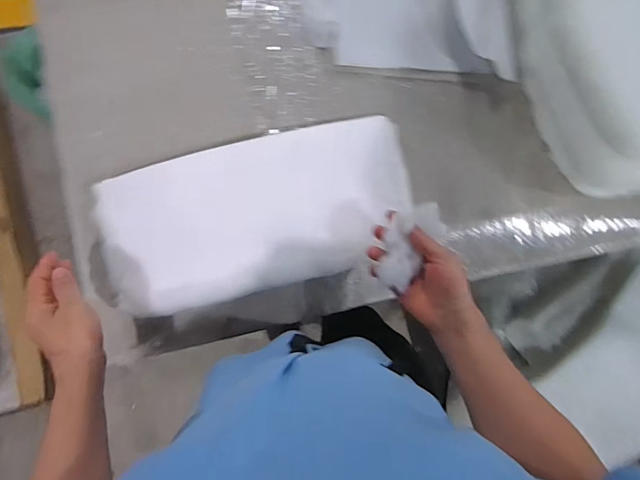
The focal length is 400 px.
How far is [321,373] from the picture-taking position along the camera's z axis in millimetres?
386

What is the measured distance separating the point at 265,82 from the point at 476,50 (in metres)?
0.361

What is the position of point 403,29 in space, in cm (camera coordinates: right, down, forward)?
(14.5, -36.6, 69.6)

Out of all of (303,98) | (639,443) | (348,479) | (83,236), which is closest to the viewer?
(348,479)

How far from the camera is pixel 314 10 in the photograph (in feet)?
2.289

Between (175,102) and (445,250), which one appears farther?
(175,102)

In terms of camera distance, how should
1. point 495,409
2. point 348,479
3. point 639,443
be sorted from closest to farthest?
point 348,479 → point 495,409 → point 639,443

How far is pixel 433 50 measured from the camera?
695 mm

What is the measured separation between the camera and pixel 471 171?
2.304 feet

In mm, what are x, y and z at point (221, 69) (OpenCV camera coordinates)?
(-162, -280, 655)

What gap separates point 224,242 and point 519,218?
1.637 ft

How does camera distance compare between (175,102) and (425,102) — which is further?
(425,102)

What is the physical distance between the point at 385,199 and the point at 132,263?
37.4cm

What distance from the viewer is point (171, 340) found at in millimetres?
612

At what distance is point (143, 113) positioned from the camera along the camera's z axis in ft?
2.016

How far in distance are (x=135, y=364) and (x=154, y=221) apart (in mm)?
945

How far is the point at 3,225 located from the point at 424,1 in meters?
1.312

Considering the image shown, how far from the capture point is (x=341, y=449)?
0.261 meters

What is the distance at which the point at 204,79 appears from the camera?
64.5 cm

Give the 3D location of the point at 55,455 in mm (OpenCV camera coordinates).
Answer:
(-260, 212, 392)

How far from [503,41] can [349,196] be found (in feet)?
1.257

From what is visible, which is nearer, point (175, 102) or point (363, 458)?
point (363, 458)

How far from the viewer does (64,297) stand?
462 millimetres
